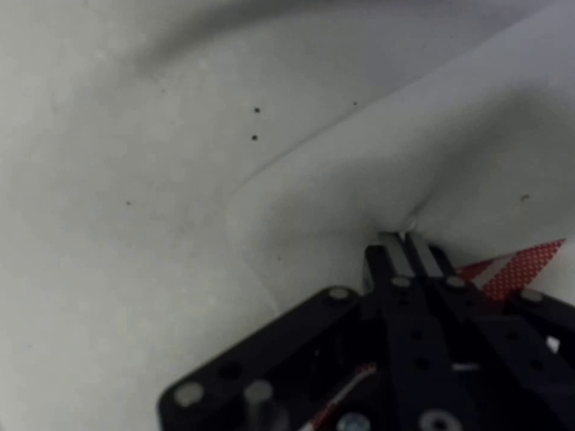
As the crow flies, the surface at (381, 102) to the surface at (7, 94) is 138mm.
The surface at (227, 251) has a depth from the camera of 175mm.
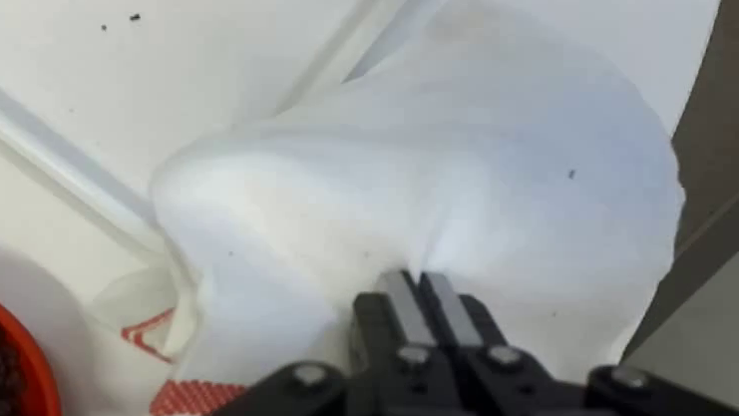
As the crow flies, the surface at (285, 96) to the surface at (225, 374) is 257mm.
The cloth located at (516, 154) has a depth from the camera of 173mm.
